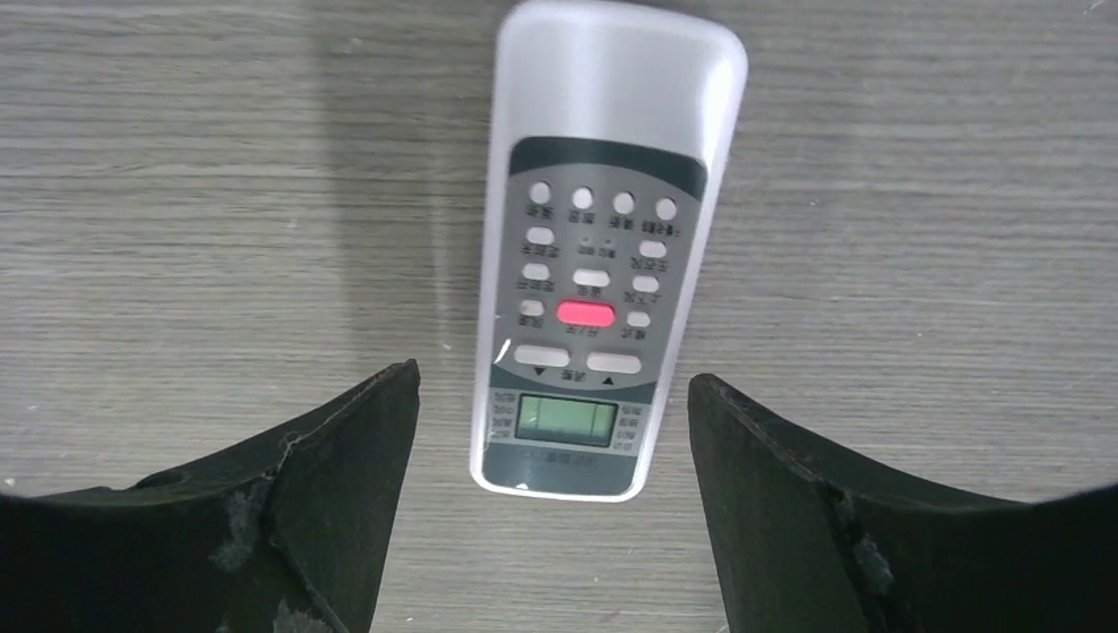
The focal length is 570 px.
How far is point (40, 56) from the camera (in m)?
0.133
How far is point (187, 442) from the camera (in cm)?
18.5
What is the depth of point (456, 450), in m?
0.187
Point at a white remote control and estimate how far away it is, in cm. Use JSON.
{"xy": [618, 89], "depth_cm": 12.3}
